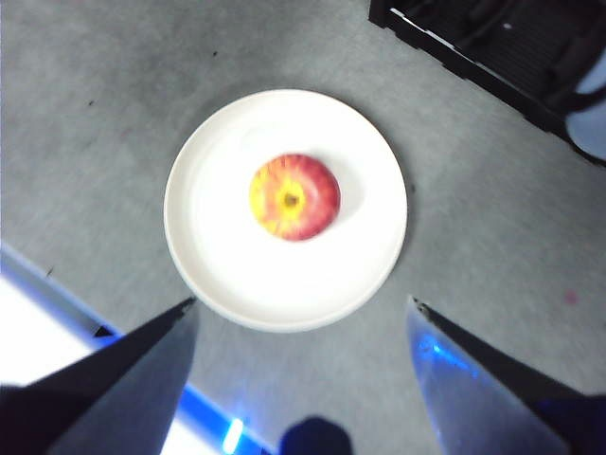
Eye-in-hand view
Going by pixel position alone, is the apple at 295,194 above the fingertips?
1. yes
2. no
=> 1. yes
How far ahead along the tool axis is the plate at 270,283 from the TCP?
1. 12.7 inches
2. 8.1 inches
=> 2. 8.1 inches
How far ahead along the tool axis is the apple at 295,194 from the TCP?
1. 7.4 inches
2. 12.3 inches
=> 1. 7.4 inches
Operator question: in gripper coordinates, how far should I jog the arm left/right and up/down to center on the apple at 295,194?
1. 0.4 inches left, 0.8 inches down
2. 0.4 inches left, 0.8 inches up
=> 1. 0.4 inches left, 0.8 inches down
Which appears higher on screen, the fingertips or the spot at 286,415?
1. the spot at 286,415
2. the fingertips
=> 2. the fingertips
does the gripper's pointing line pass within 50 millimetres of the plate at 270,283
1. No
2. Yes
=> 1. No
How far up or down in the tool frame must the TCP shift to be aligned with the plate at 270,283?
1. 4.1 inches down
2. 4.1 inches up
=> 1. 4.1 inches down
